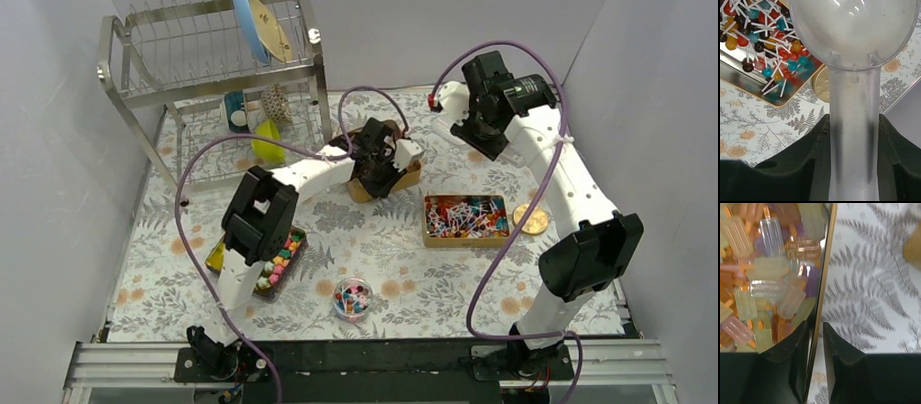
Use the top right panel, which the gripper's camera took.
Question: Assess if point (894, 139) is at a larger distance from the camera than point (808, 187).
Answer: Yes.

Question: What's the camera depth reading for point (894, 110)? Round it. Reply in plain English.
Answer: The camera is 51 centimeters from point (894, 110).

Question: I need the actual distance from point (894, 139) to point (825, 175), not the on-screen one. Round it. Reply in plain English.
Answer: approx 3 centimeters

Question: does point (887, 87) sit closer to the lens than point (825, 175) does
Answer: No.

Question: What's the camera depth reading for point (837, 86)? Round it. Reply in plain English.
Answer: Estimated at 11 centimeters.

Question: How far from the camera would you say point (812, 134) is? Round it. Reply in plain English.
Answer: Point (812, 134) sits about 11 centimeters away.

